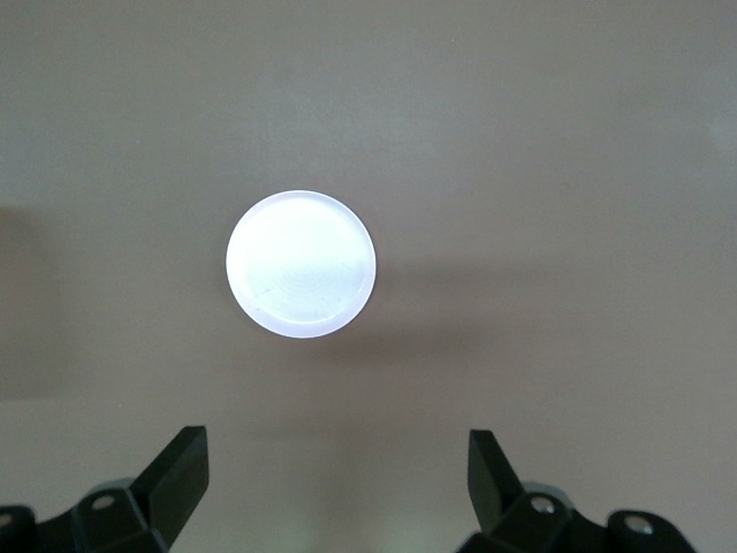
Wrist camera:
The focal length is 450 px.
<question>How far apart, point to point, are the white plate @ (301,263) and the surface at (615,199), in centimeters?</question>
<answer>40 cm</answer>
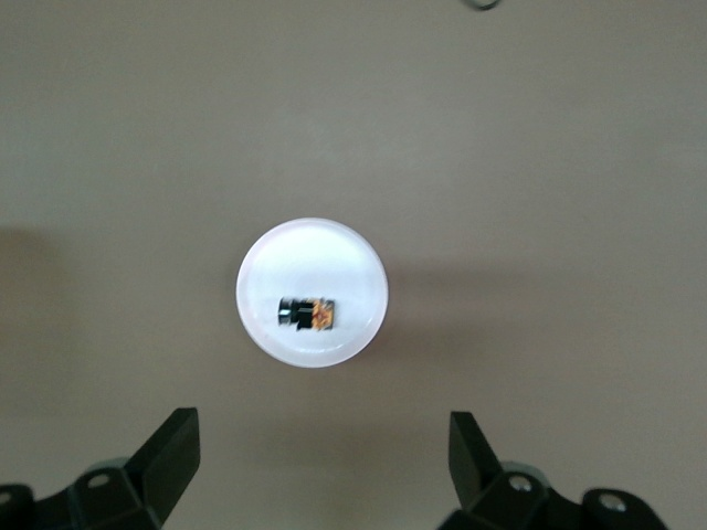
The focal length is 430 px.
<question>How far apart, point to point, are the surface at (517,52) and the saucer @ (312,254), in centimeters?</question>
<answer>33 cm</answer>
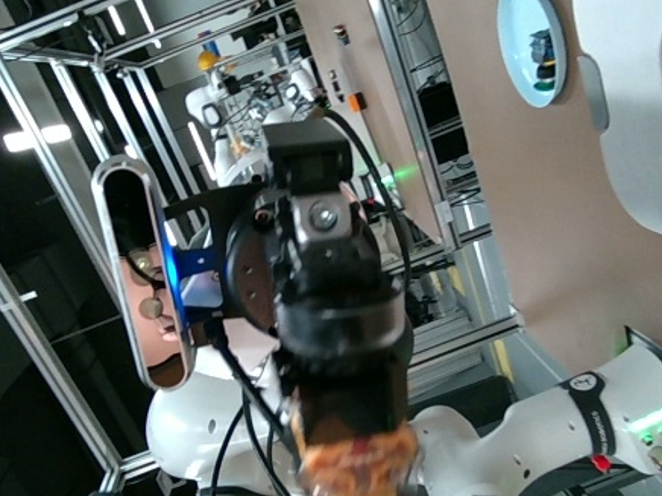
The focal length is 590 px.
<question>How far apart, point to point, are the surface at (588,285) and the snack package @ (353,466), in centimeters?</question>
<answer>98 cm</answer>
